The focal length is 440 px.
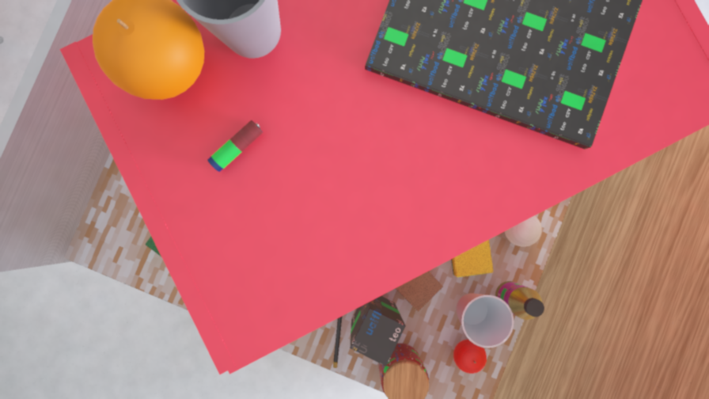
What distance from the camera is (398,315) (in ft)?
2.410

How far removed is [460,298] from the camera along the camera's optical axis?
2.830 ft

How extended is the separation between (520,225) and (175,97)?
64.6cm

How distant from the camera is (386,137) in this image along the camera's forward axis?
0.375 m

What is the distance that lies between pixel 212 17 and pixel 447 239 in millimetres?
263

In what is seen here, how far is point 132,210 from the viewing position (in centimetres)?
87.5

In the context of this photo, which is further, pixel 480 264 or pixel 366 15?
pixel 480 264

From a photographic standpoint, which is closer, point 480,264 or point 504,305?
point 504,305

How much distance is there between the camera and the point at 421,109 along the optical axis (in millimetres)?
376

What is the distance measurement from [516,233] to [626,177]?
34.4 cm

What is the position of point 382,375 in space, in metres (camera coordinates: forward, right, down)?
(0.766, 0.049, 0.309)

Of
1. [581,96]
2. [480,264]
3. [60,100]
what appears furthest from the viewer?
[480,264]

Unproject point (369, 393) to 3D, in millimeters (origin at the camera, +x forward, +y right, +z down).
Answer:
(1519, 54, 675)

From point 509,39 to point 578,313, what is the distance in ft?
2.474

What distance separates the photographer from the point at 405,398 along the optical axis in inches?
29.38

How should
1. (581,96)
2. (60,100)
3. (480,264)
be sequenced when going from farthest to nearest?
(480,264) → (60,100) → (581,96)

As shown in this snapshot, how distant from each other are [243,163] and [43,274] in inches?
61.74

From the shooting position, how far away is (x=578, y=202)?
44.27 inches

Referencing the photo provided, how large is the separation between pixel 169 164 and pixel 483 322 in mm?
683

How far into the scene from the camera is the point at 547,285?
1103mm

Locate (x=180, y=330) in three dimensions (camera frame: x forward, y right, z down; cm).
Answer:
(153.2, -61.1, 45.9)

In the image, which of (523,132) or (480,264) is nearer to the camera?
(523,132)

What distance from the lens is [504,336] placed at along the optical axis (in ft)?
2.518
